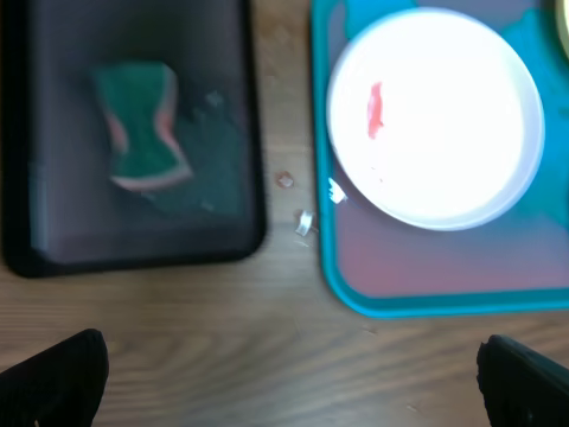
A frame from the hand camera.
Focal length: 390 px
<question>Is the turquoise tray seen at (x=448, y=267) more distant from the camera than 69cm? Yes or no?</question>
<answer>No</answer>
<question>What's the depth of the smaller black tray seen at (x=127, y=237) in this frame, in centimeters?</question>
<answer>Approximately 30.7cm</answer>
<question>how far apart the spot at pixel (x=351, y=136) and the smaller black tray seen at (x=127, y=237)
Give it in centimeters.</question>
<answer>Approximately 20.0cm</answer>
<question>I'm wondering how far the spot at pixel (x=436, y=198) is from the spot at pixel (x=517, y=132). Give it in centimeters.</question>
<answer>Approximately 9.3cm</answer>
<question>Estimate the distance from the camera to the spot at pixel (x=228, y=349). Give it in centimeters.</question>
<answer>Approximately 30.8cm</answer>
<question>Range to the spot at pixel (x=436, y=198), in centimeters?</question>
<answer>Approximately 33.0cm</answer>
